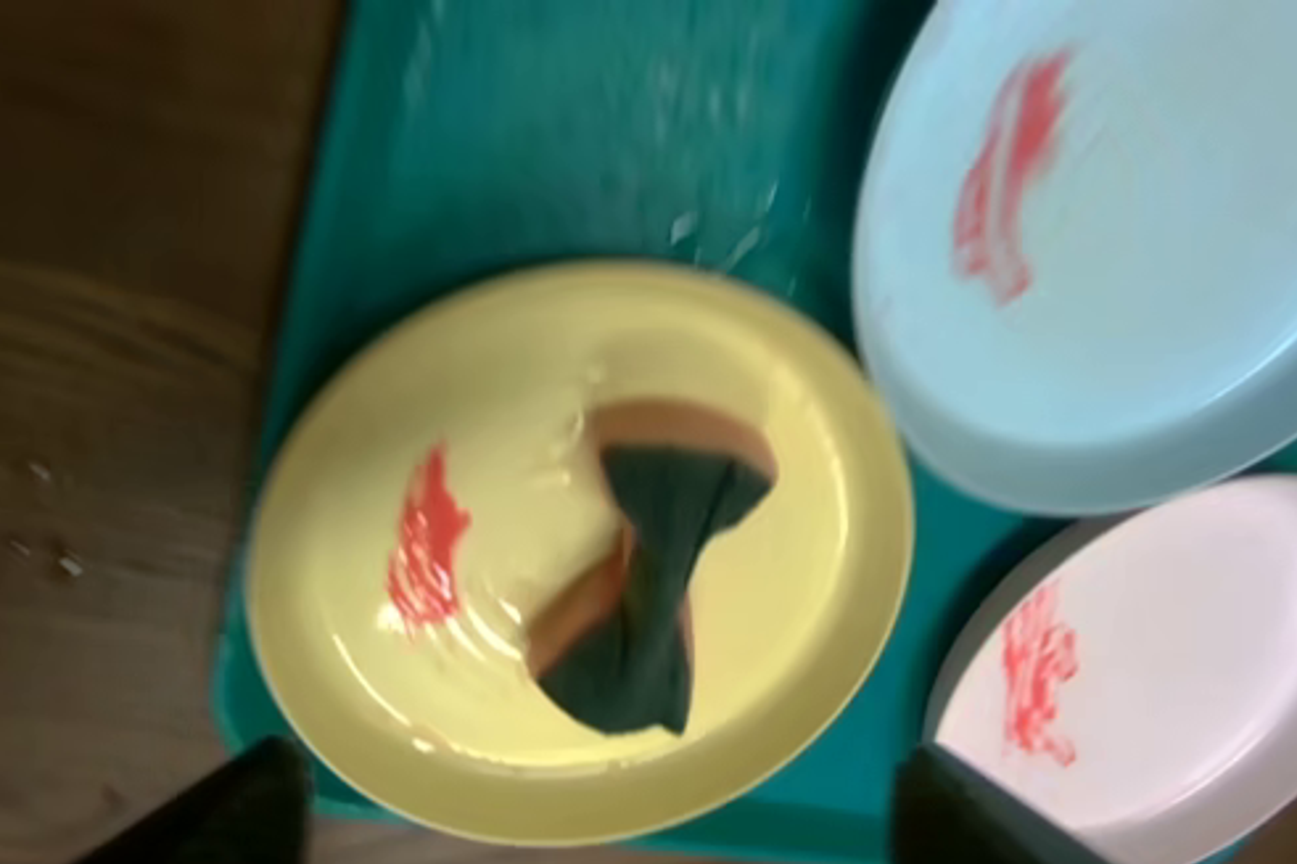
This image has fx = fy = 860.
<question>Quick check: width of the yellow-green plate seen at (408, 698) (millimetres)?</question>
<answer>186 millimetres.</answer>
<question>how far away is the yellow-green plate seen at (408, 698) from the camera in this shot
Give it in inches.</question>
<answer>10.4 inches.</answer>
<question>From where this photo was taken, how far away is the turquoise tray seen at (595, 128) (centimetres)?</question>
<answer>21.0 centimetres.</answer>
